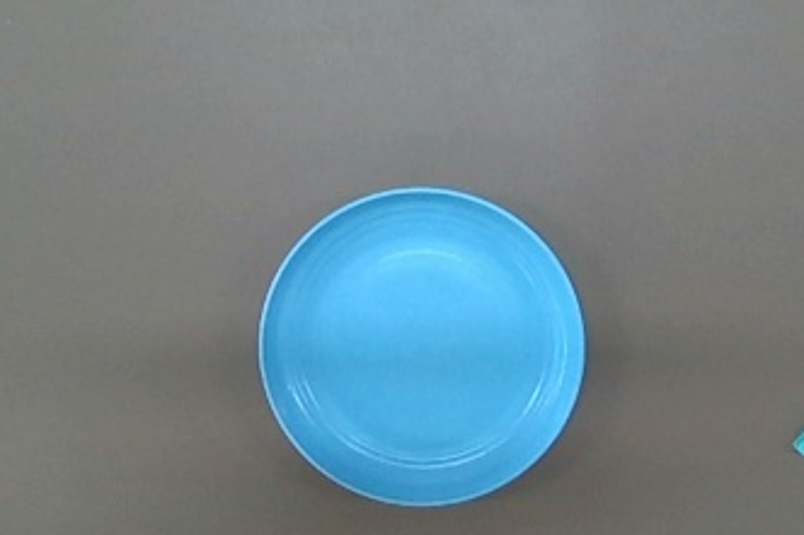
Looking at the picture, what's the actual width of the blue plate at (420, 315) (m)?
approx. 0.197 m

